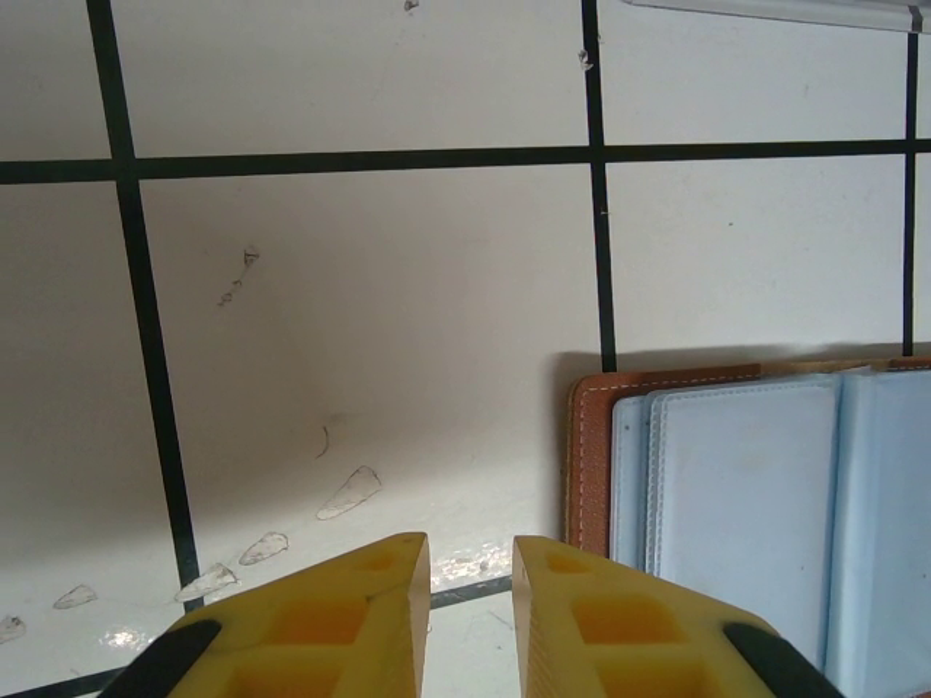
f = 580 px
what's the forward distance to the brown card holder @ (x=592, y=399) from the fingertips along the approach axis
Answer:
4cm
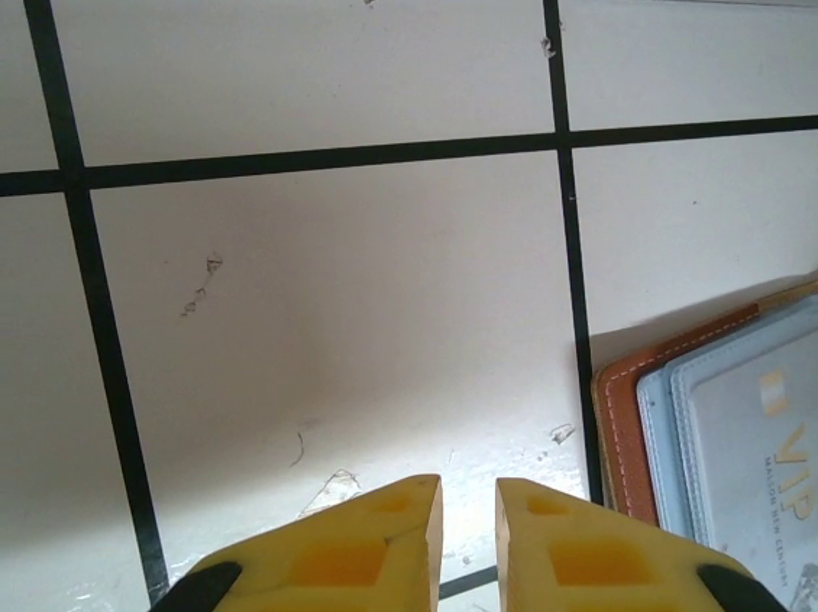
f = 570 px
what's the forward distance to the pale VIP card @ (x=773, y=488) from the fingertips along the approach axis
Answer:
5cm
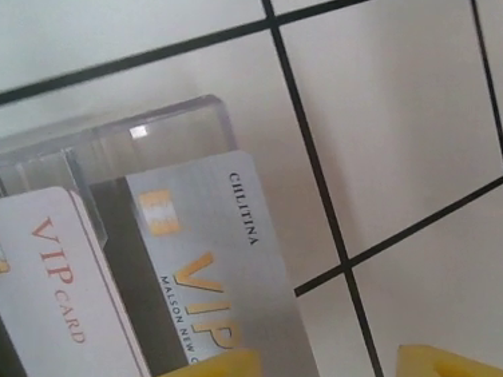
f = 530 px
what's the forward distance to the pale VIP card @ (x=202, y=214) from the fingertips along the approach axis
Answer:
4cm
